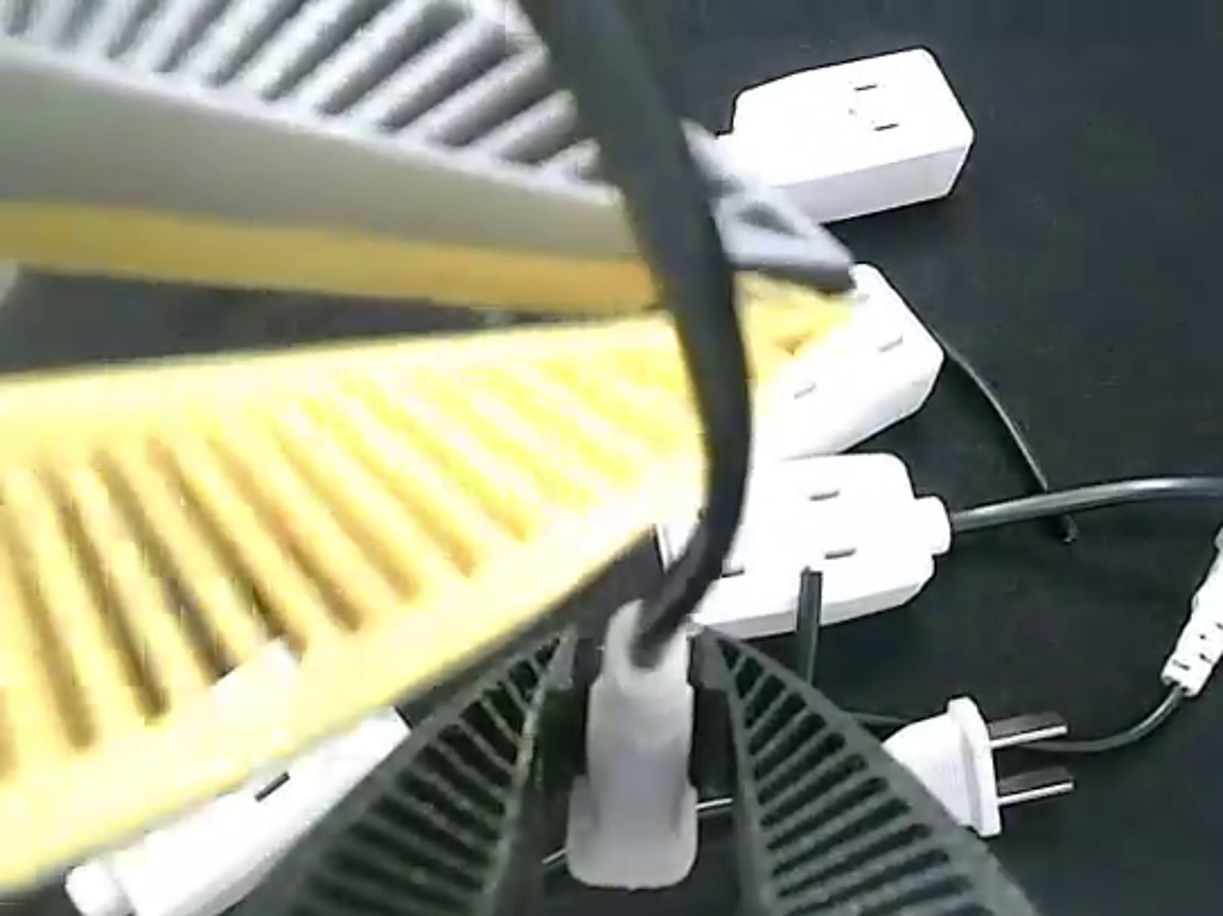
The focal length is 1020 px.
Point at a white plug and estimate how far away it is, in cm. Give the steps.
Position in the image: (865, 136)
Opposite edges: (834, 67), (864, 213)
Apparent size = sqrt((864 - 834)**2 + (213 - 67)**2) = 149 px
Real size ~ 3.3 cm
Depth = focal length * real size / apparent size = 1020 * 3.3 / 149 = 22.6 cm
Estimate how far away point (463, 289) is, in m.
0.09
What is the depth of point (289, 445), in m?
0.06
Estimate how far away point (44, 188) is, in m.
0.06
